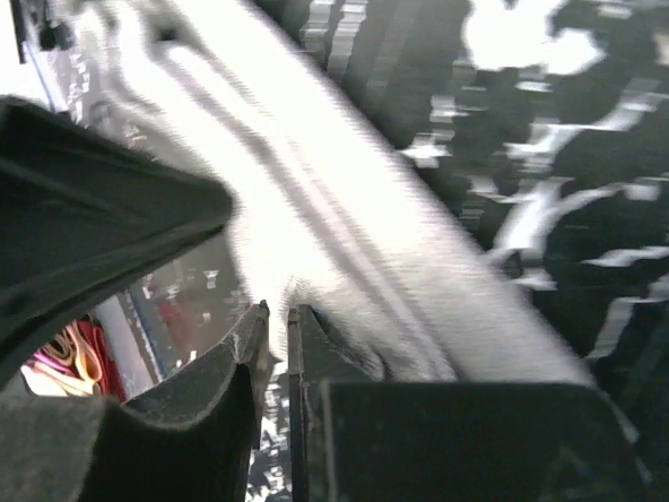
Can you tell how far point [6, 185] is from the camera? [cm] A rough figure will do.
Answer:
Approx. 14 centimetres.
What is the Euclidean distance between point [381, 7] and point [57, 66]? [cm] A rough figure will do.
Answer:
Approx. 46 centimetres.
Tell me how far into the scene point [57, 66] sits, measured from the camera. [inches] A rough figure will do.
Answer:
Approx. 18 inches.
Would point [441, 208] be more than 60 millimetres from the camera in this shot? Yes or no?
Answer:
Yes.
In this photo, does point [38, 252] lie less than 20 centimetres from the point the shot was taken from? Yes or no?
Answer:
Yes.
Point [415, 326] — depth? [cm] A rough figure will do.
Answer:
Approx. 12 centimetres.
